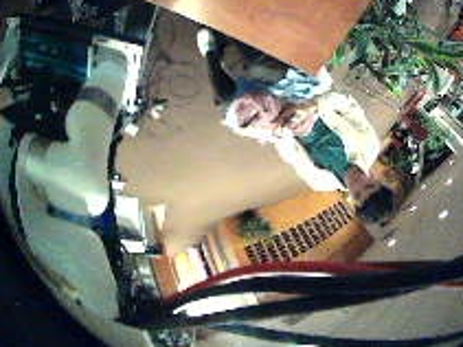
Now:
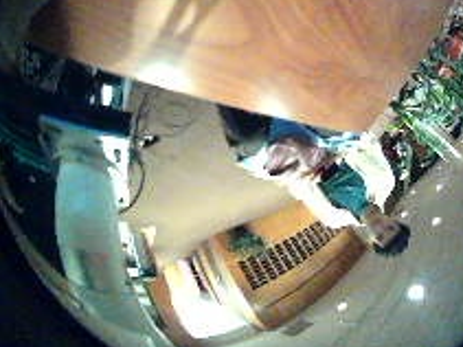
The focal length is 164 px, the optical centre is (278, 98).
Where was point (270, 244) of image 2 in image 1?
[278, 231]
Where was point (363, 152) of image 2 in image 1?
[342, 115]
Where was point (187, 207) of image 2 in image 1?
[195, 184]
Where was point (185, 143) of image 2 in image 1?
[192, 115]
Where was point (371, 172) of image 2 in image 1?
[352, 135]
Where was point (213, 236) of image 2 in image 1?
[222, 220]
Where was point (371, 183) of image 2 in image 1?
[351, 144]
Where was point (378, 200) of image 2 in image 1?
[360, 163]
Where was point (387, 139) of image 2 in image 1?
[398, 131]
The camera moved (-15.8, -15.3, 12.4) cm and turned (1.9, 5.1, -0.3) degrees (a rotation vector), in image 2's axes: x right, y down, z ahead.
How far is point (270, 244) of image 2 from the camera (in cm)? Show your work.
Same point in image 1: (278, 231)
Lens distortion: too large to triangulate
Depth by eye ≈ 332.8 cm
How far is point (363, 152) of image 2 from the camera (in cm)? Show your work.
Same point in image 1: (342, 115)
Lens distortion: too large to triangulate
Depth by eye ≈ 75.4 cm
